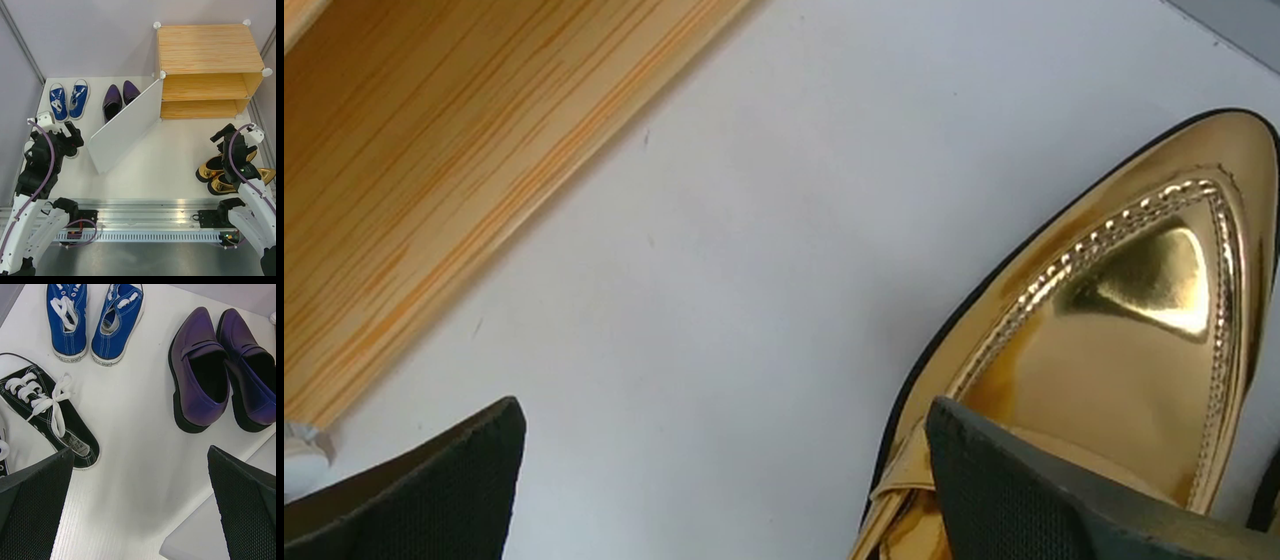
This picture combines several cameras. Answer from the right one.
Question: On which side, left or right, of the fingers is the gold shoes at x=1120, y=320? Tell me briefly.
Answer: Right, no doubt.

Question: Is the gold shoes at x=1120, y=320 still farther away than 0.07 meters along the line the tool tip is pointing? True or false?
Answer: false

